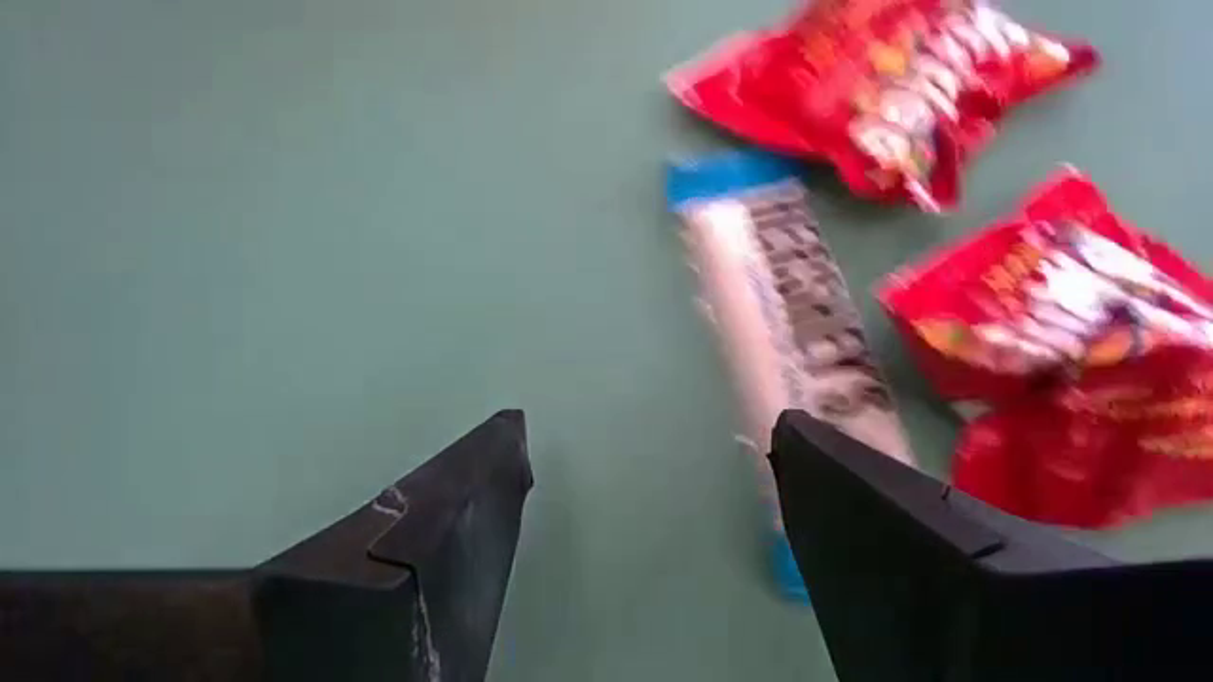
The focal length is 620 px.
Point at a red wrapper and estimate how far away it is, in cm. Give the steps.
Position in the image: (1054, 313)
Edges: (1016, 216), (1138, 516)
Size in the image = √((1138 − 1016)² + (516 − 216)²) = 324 px
True size ≈ 5.8 cm
Depth = focal length × true size / size in the image = 620 × 5.8 / 324 = 11.1 cm
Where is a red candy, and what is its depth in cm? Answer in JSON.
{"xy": [878, 88], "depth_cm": 13.5}
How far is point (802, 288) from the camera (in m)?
0.128
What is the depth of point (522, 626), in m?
0.114
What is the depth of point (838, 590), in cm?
8.4
